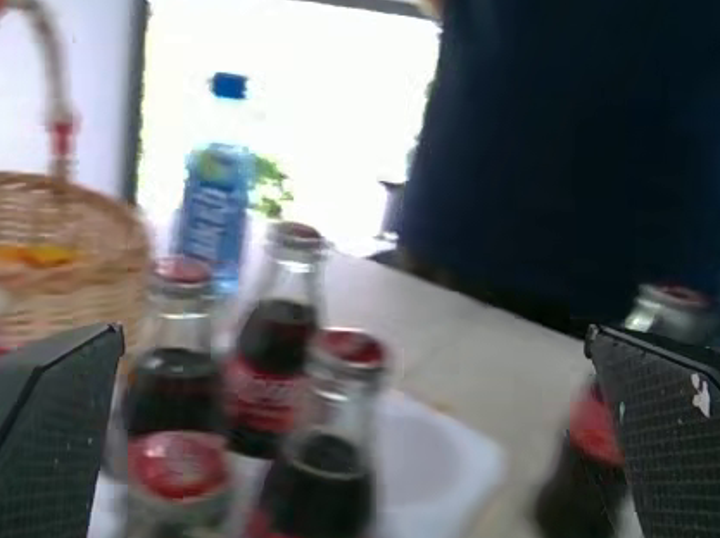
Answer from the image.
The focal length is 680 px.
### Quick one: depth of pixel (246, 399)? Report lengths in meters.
Looks like 0.350 meters.

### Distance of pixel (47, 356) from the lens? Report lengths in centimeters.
Maybe 7.7 centimeters.

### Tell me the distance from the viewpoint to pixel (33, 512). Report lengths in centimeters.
It's about 6.7 centimeters away.

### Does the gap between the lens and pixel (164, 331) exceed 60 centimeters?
Nope

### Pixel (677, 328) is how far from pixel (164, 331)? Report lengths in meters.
roughly 0.265 meters

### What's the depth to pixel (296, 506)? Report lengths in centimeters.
Looks like 25.0 centimeters.

